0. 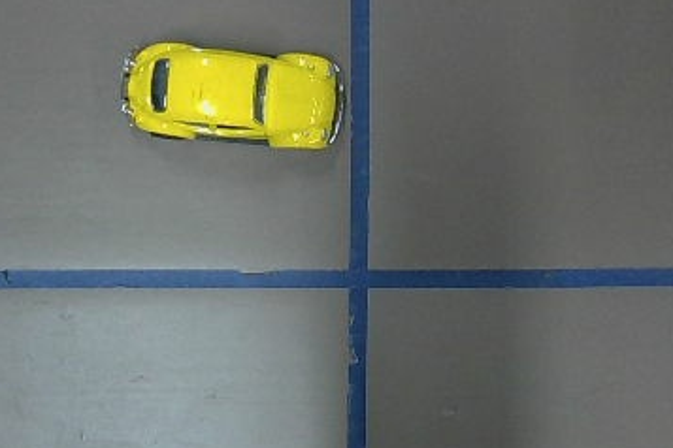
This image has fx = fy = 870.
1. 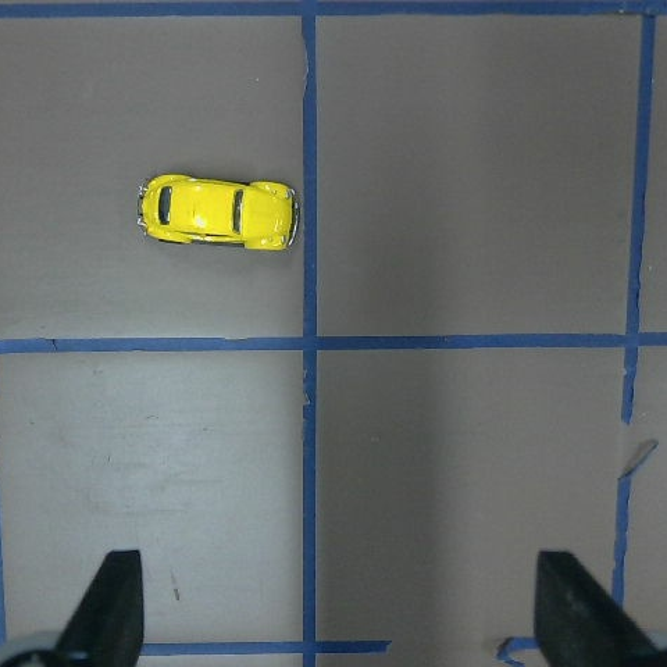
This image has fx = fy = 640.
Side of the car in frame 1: left.
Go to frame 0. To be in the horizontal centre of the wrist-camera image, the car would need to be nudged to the right.
